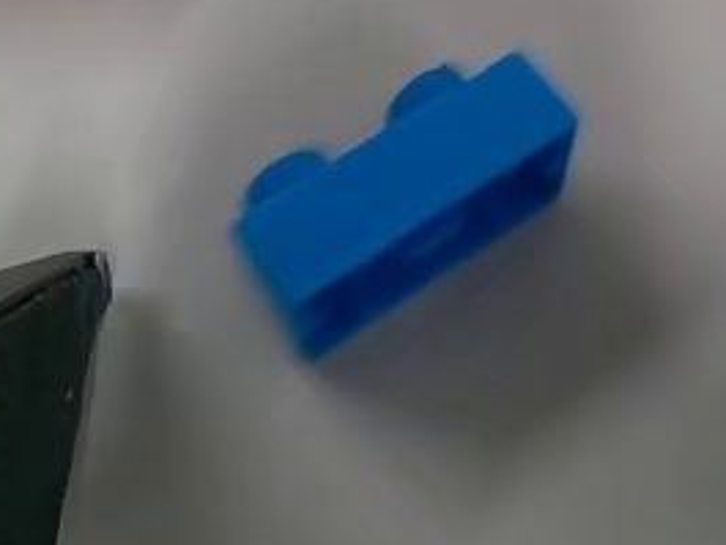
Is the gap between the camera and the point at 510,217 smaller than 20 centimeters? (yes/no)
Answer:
yes
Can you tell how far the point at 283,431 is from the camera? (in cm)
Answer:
roughly 10.1 centimeters
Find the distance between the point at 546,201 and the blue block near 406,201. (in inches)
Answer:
roughly 0.9 inches
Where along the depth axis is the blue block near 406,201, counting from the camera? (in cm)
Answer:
roughly 9.0 centimeters
